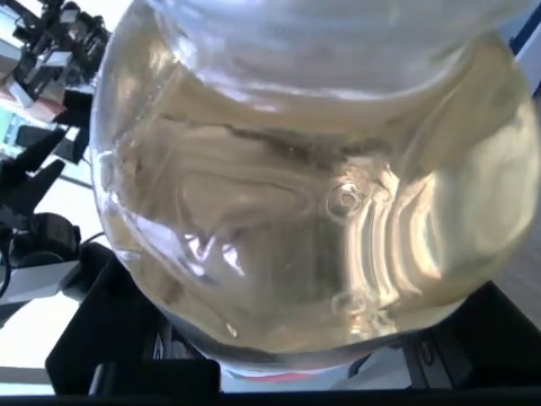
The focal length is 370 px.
Operator: Compute the depth of point column 23, row 255 in camera coordinates. No need to be exact.
Robot: 40 centimeters
Operator: Estimate how far point column 59, row 284 lies from point column 72, row 246 in the physical scene. No need to be exact.
Robot: 5 centimeters
Operator: Verify: point column 10, row 300 has smaller depth from the camera than point column 537, row 246.
Robot: No
Operator: Between point column 23, row 255 and point column 10, row 300, what's the distance? No need to be exact.
Robot: 6 centimeters
Operator: What distance separates point column 72, row 246 from the camera? No need to be exact.
Robot: 45 centimeters
